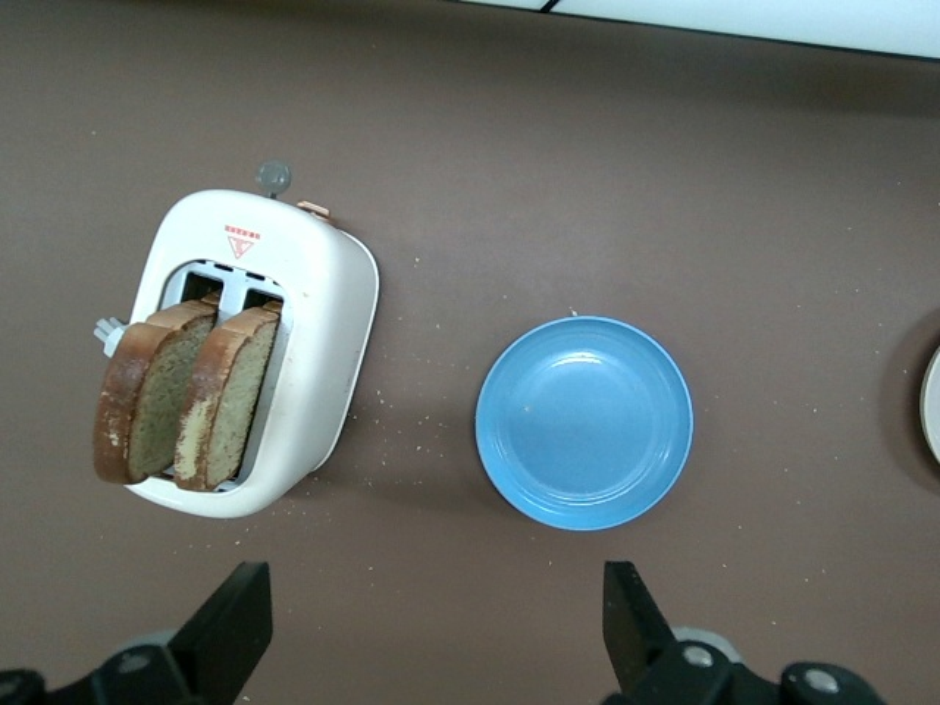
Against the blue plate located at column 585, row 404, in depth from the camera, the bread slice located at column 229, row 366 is closer.
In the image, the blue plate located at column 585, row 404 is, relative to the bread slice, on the right.
